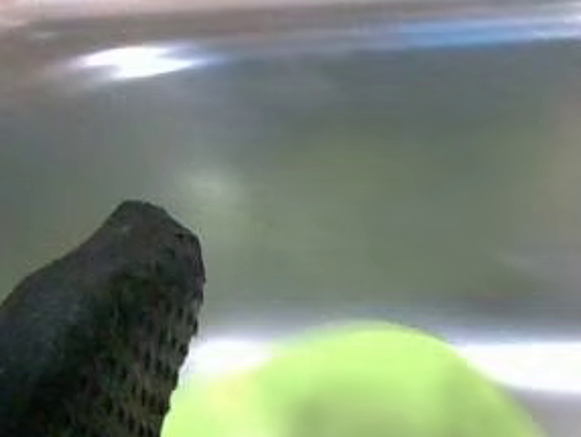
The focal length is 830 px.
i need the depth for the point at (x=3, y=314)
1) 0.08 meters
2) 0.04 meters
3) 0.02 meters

1)

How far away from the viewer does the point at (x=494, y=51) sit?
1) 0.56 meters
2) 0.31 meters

2)

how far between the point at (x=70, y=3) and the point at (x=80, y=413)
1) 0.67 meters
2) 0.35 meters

2)

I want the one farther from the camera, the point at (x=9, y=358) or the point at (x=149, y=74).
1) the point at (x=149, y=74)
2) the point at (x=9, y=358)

1)

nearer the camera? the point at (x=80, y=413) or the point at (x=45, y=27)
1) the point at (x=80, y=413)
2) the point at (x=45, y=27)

1)

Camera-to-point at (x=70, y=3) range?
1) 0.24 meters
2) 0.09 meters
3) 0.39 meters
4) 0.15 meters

3)

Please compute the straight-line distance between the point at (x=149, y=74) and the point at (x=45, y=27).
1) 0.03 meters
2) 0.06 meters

2)

